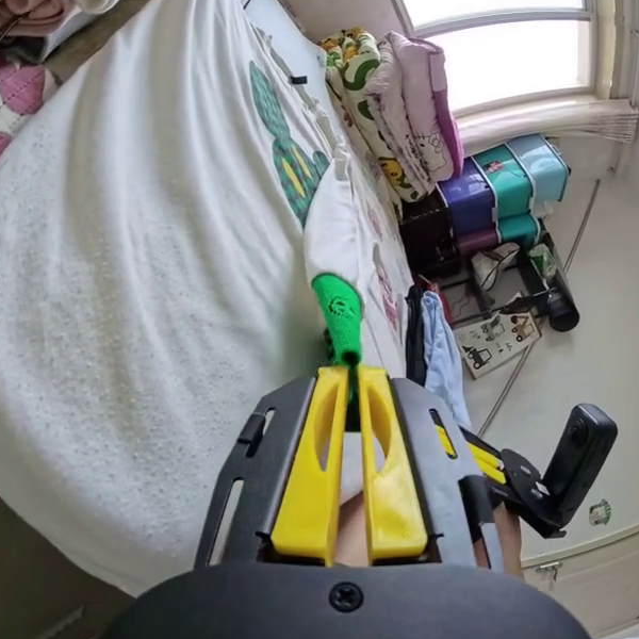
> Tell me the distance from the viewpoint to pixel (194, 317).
In camera coordinates, pixel (194, 317) has a depth of 18.1 centimetres.
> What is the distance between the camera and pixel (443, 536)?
In this image, the depth of pixel (443, 536) is roughly 5.3 centimetres.
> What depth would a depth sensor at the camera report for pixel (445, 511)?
Pixel (445, 511) sits 5.8 centimetres from the camera.
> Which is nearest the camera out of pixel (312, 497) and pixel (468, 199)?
The nearer to the camera, of pixel (312, 497) and pixel (468, 199), is pixel (312, 497).
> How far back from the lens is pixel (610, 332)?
The camera is separated from pixel (610, 332) by 190.3 centimetres.
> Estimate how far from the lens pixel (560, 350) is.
The distance between the lens and pixel (560, 350) is 211.4 centimetres.
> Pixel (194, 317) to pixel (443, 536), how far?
Between pixel (194, 317) and pixel (443, 536), the distance is 17.4 centimetres.
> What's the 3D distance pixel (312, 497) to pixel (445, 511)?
Between pixel (312, 497) and pixel (445, 511), the distance is 3.4 centimetres.
